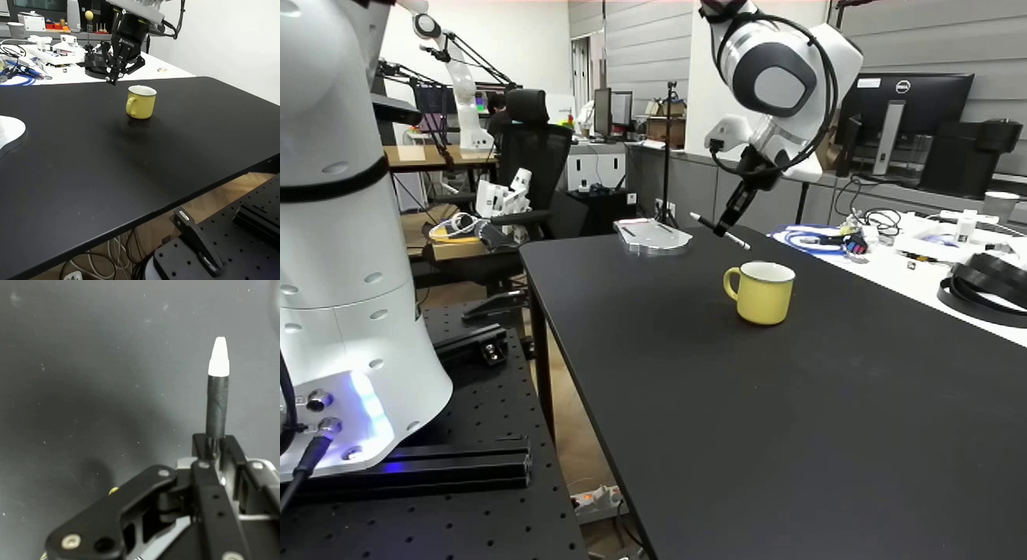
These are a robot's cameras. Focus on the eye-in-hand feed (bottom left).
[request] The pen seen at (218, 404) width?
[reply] 11 mm.
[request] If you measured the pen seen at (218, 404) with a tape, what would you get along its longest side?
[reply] 67 mm.
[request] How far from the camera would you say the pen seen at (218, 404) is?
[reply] 161 mm.
